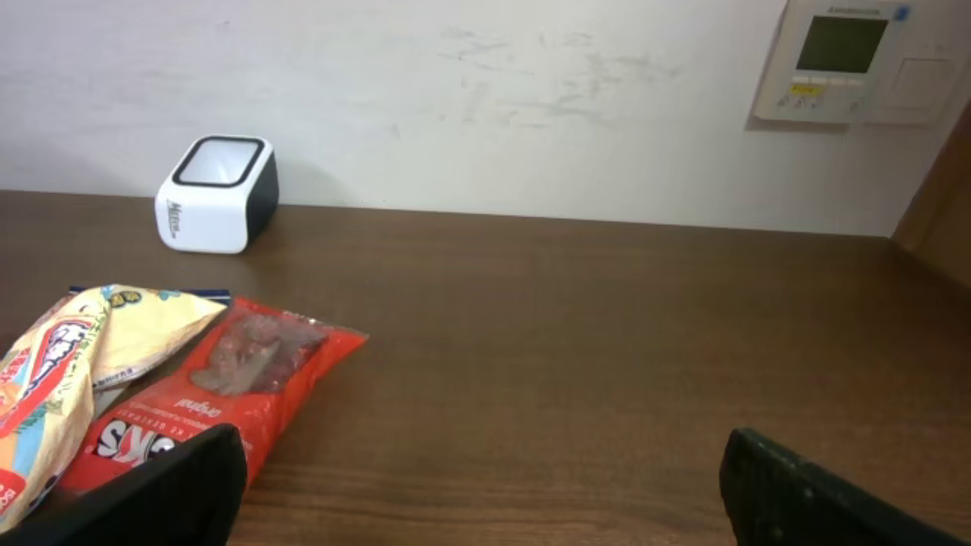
Q1. For alignment with the bag at column 240, row 384, is a rightward move of the end effector required?
A1. No

Q2. If the gripper moves 29 centimetres in the direction it points, is it still short of the bag at column 240, row 384, or not?
A2. No

